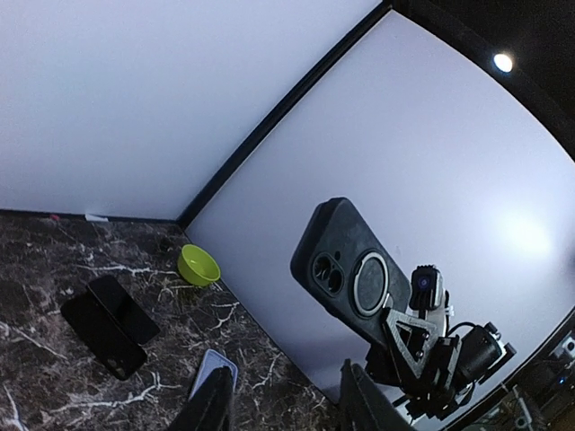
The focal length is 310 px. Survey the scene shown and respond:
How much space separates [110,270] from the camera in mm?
522

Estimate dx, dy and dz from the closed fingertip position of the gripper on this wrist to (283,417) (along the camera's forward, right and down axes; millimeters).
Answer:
(449, 4, 357)

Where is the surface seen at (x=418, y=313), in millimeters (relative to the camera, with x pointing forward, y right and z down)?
(329, 164, 115)

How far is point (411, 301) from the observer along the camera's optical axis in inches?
12.97

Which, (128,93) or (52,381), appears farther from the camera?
(128,93)

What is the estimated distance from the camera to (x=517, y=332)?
0.605 meters

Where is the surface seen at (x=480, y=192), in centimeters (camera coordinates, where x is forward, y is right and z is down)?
(66.9, 50.7, -6.1)

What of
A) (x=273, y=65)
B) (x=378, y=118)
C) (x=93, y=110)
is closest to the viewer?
(x=93, y=110)

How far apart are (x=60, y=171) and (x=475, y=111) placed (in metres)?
0.973

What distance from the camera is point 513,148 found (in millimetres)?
636

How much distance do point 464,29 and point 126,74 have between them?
2610 mm

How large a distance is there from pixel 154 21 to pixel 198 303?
575 mm

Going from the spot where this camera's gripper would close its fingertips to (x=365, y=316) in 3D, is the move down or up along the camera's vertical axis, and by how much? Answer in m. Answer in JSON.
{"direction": "down", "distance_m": 0.027}

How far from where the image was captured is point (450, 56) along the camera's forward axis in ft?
2.299

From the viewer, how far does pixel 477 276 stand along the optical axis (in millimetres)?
661

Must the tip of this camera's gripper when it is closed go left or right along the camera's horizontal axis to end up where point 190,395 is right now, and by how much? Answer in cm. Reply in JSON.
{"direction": "left", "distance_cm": 14.9}

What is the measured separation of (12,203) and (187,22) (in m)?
0.457

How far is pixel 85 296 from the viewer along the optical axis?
1.382 feet

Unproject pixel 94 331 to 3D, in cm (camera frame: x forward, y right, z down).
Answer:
(38.8, -28.2, 17.5)

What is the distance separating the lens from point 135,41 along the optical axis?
0.406 metres

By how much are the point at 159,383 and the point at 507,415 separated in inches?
35.66

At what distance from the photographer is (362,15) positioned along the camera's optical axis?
76.6 centimetres

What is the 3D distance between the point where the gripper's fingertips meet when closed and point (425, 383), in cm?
23.6

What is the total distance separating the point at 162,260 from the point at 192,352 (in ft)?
0.800

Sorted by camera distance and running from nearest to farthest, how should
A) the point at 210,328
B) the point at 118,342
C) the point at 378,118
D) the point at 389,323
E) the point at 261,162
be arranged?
1. the point at 389,323
2. the point at 118,342
3. the point at 210,328
4. the point at 378,118
5. the point at 261,162

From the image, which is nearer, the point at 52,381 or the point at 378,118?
the point at 52,381

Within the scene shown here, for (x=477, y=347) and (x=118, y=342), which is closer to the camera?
(x=477, y=347)
